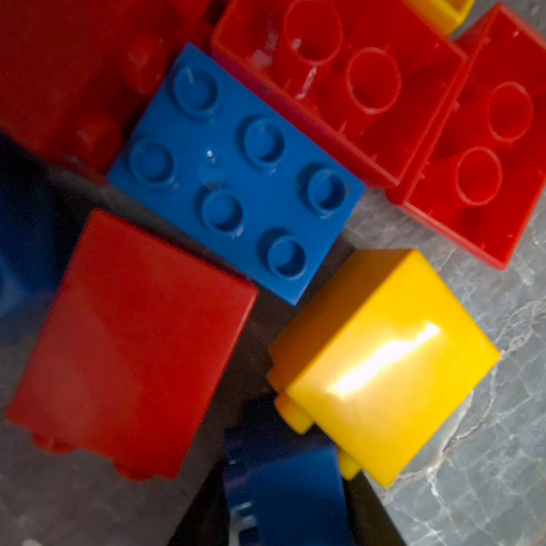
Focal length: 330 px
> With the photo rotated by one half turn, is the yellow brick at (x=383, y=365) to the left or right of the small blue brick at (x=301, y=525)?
Left
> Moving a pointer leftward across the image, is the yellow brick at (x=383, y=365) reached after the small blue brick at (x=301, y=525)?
No
